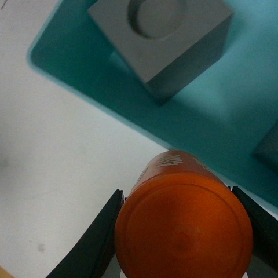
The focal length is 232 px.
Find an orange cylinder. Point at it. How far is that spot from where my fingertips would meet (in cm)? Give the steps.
Where the fingertips would meet: pixel (165, 193), depth: about 10.0 cm
Orange cylinder: pixel (183, 229), depth: about 7.3 cm
Forward = object depth - fingertip depth = 7.3 - 10.0 = -2.7 cm
Right of the fingertips: about 0.4 cm
Down from the fingertips: about 0.5 cm
Straight-line distance = sqrt(forward^2 + right^2 + down^2) = sqrt((-2.7)^2 + 0.4^2 + 0.5^2) = 2.8 cm
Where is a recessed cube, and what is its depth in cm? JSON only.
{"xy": [162, 37], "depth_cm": 19.8}
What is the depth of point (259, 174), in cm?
24.2
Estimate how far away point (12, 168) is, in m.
0.29
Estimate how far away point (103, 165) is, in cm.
27.5
